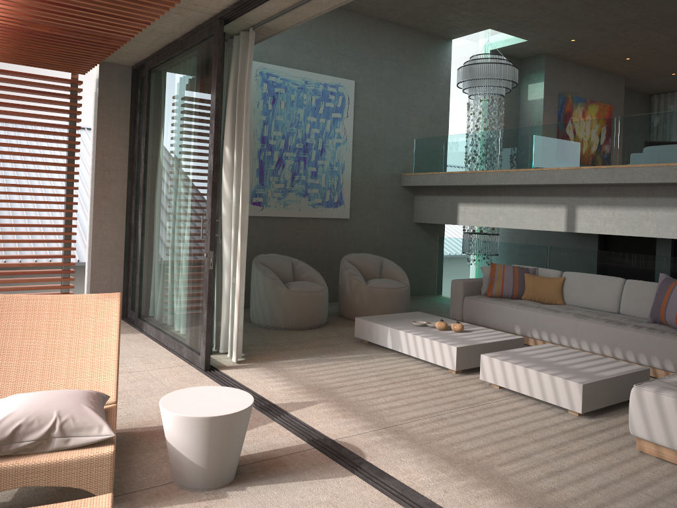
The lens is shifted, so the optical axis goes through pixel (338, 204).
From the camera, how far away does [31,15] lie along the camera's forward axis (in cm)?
451

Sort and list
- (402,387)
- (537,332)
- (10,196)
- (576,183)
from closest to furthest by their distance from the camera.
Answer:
(402,387) < (537,332) < (576,183) < (10,196)

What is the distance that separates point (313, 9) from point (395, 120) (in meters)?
4.67

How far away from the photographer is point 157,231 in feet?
19.6

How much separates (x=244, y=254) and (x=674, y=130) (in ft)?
15.1

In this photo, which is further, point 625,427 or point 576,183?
point 576,183

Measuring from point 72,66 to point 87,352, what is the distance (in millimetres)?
3859

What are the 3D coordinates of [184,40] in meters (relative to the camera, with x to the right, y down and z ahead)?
(-1.43, -1.53, 5.44)

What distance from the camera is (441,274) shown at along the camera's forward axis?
31.5 ft

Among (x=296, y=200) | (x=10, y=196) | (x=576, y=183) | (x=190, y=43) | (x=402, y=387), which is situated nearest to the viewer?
(x=402, y=387)

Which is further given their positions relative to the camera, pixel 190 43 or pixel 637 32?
pixel 637 32

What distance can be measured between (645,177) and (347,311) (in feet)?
12.1

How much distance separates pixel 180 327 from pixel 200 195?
1.26m

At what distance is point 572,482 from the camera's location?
10.0ft

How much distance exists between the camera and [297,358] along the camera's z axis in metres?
5.33

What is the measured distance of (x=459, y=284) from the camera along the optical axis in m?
6.97

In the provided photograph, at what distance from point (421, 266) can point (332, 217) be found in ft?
6.49

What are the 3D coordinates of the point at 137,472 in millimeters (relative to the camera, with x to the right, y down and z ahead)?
(-1035, 1380, 3014)

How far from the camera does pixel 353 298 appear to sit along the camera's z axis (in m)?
7.20

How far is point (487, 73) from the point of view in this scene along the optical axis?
956cm

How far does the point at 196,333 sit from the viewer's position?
16.5 feet

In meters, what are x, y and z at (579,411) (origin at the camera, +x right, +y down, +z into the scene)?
(1.65, 1.41, 3.99)

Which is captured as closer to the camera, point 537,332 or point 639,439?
point 639,439
